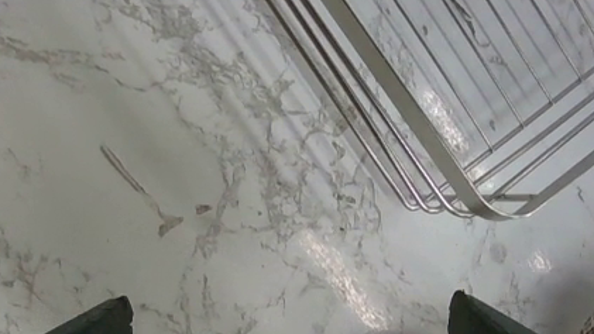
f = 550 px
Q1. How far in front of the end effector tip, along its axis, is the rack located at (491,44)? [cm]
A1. Around 26.4 cm to go.

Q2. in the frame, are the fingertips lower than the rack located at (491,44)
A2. Yes.

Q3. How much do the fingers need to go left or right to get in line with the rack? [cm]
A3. Should be 13.8 cm to the right.

